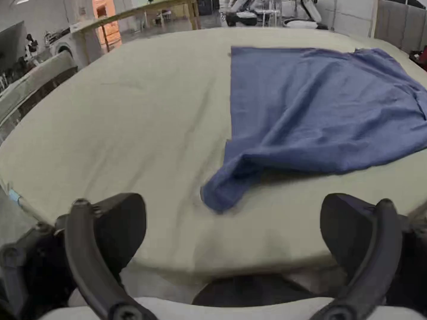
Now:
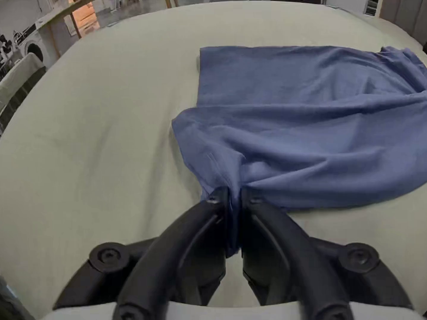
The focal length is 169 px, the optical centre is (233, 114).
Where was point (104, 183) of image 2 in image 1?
[174, 92]
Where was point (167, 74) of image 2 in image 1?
[211, 57]
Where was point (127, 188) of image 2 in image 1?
[192, 92]
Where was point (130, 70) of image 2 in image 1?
[183, 56]
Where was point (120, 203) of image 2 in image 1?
[187, 97]
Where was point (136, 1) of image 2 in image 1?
[158, 25]
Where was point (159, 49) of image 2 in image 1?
[201, 48]
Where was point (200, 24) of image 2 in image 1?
[228, 38]
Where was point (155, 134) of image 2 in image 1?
[209, 76]
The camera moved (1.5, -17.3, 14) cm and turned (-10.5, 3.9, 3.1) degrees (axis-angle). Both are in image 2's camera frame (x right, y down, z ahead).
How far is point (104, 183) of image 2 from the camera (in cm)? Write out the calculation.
Match in image 1: (174, 92)
Lens distortion: too large to triangulate
Estimated depth ≈ 15.1 cm
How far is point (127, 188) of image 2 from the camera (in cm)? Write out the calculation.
Match in image 1: (192, 92)
Lens distortion: too large to triangulate
Estimated depth ≈ 15.0 cm
